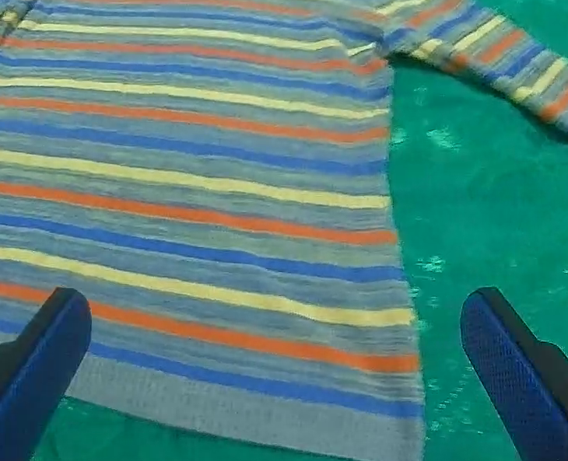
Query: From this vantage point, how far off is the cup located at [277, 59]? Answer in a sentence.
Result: The camera can't see the cup from here.
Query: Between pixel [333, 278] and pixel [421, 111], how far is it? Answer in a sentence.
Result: It's about 16.5 centimeters.
